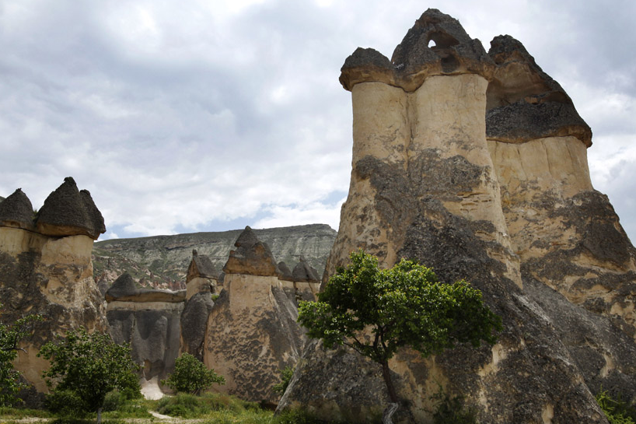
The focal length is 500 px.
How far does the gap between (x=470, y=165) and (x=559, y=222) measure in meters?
4.96

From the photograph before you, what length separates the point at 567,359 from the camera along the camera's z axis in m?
10.9

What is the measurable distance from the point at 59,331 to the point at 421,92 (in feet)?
45.6

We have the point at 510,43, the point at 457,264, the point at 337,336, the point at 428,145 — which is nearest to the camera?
the point at 337,336

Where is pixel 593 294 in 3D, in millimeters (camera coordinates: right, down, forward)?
(8496, 2544, 15598)

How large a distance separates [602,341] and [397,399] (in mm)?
7356

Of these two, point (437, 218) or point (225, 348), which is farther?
point (225, 348)

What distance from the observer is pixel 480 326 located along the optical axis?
10.2 meters

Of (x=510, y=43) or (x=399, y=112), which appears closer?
(x=399, y=112)

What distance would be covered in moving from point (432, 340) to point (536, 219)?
959 cm

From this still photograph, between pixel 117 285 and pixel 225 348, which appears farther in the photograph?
pixel 117 285

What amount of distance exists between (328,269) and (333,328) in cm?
472

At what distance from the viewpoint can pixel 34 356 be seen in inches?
611

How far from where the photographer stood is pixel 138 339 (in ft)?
95.4

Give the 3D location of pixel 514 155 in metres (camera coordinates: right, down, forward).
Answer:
(7.14, -2.03, 18.40)

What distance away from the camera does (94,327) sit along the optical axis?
17.0 m

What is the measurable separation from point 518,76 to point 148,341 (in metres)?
23.9

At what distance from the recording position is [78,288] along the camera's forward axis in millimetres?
17002

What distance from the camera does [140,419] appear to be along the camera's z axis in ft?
51.7

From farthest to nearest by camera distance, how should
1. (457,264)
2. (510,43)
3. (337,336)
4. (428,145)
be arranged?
(510,43) > (428,145) > (457,264) > (337,336)

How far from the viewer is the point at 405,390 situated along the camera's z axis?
11.2 m

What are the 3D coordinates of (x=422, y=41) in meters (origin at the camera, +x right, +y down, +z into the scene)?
(3.44, -5.60, 16.60)

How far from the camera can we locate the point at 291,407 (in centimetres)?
1215
